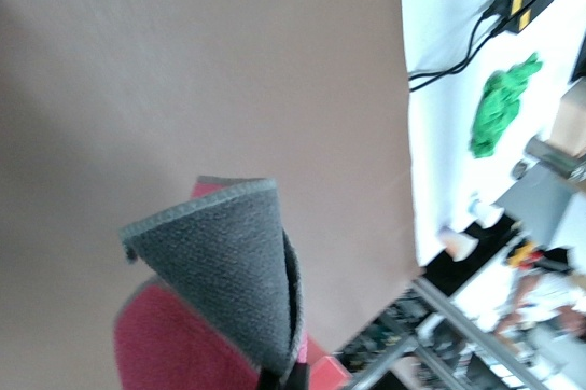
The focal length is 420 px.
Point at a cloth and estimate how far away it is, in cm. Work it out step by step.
Pixel: (218, 246)
Edge pixels: (196, 310), (279, 212)
Span in the image = sqrt((279 - 196)^2 + (310 - 212)^2) = 128 px
Physical span ≈ 6.0 cm
Distance from the camera = focal length * physical span / span in the image = 420 * 6.0 / 128 = 19.7 cm
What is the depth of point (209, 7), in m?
0.408
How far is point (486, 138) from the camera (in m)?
0.914
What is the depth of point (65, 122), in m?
0.390
